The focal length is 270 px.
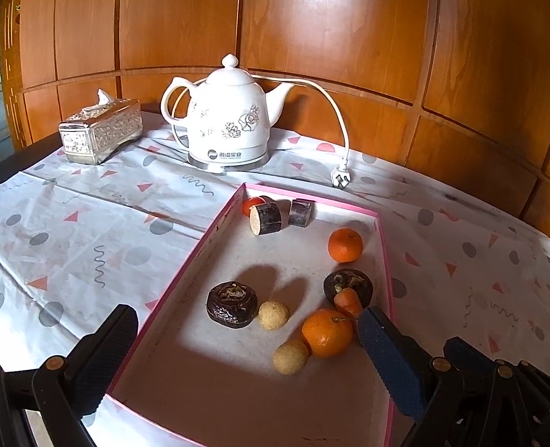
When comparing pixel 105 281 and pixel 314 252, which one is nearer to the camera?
pixel 105 281

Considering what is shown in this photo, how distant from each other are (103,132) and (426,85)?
638 millimetres

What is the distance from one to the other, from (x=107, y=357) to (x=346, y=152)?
418 millimetres

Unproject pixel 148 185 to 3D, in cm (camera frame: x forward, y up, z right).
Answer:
(37.8, 6.1, -19.6)

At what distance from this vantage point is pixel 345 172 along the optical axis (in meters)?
0.427

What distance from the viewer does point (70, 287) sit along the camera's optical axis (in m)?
0.202

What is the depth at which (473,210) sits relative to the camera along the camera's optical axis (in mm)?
454

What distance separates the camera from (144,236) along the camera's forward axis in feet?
0.928

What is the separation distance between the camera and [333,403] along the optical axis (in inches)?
6.29

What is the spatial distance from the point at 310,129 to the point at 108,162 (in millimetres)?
418

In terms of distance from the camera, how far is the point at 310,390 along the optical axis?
6.60 inches

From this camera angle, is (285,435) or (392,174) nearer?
(285,435)

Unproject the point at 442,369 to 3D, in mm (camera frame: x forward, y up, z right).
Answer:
(66, -48, 58)

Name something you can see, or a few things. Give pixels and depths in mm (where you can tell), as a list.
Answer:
- silver tissue box (101, 134): 410 mm
- small red fruit (251, 203)
- dark round fruit (349, 283): 226 mm
- shallow pink-rimmed tray (185, 264): 218 mm
- white electric kettle (230, 121): 385 mm

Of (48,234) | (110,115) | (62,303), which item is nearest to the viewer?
(62,303)

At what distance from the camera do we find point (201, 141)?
16.11 inches

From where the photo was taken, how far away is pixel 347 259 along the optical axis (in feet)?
0.905

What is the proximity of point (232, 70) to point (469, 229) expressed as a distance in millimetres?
479
